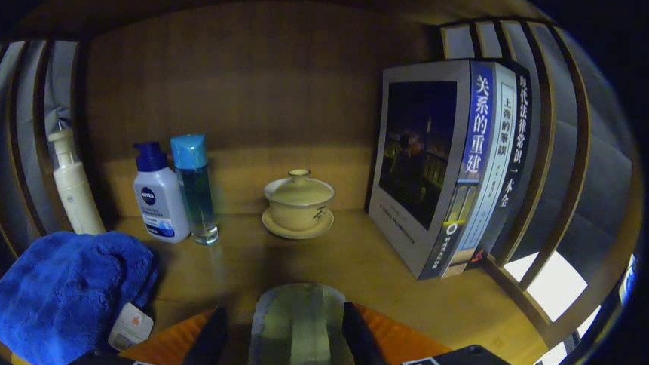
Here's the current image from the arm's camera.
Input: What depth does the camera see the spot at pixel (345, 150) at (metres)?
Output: 0.362 metres
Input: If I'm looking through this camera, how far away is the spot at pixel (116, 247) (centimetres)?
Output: 13.7 centimetres
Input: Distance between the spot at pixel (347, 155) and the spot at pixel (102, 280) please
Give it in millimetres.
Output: 342 millimetres
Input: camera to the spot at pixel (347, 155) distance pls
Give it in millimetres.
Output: 366 millimetres
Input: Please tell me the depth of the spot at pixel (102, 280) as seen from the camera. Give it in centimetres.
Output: 10.6 centimetres
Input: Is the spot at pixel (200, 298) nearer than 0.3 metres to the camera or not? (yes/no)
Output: Yes
